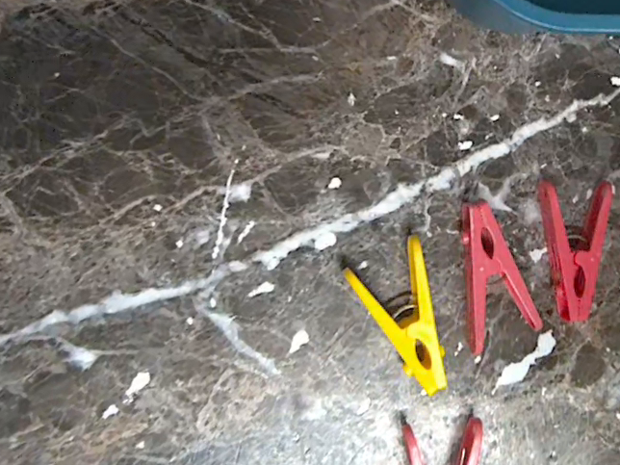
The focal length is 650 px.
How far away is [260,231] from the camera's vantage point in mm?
258

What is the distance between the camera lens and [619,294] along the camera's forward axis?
26.7cm

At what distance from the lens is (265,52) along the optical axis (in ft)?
0.829

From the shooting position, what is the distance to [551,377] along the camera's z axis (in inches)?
10.54

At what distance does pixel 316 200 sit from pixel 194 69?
62 millimetres

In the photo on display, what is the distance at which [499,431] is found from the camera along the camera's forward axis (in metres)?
0.268

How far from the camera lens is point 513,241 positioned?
263 millimetres

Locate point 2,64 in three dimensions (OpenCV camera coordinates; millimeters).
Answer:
(-99, -55, 250)

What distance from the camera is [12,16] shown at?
24.8cm

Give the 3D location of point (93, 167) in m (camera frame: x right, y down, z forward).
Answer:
(-0.071, -0.023, 0.254)

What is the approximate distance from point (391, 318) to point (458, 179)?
0.058 m

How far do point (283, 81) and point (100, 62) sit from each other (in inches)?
2.41

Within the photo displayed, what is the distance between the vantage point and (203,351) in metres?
0.260

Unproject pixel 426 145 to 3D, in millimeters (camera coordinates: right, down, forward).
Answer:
(47, -33, 258)

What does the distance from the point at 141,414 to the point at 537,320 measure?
0.149 metres

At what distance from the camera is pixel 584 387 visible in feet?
0.882

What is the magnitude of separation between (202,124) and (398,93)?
7.3 cm

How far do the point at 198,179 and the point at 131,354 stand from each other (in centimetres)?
6.1
